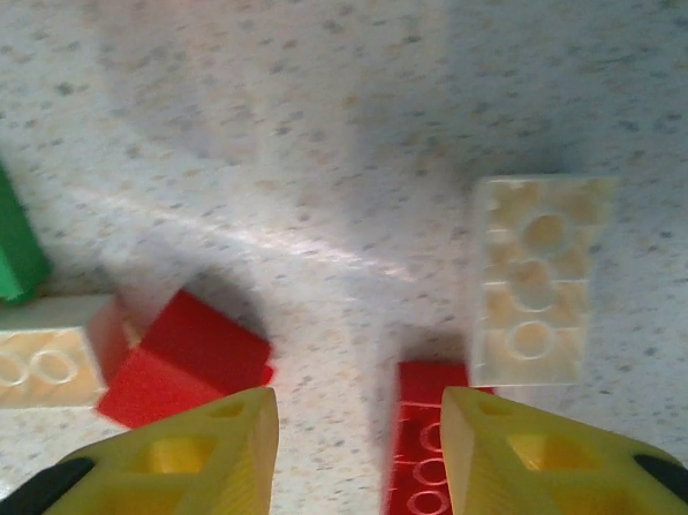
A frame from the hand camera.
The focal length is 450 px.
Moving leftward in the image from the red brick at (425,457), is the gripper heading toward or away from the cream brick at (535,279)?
Away from
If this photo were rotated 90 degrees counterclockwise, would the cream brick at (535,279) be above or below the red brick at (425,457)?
Above
